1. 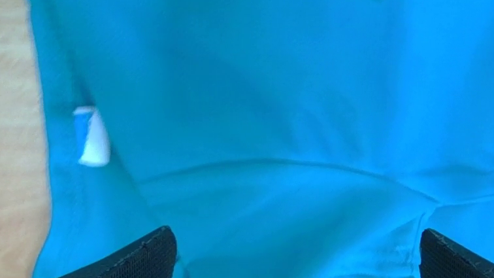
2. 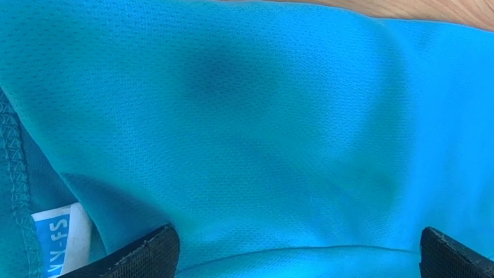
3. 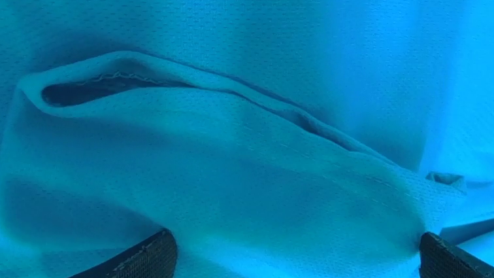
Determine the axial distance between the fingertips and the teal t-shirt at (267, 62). approx. 3.2 cm
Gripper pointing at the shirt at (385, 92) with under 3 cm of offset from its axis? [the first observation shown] nope
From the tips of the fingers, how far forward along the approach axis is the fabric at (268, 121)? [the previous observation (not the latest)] approx. 3.3 cm
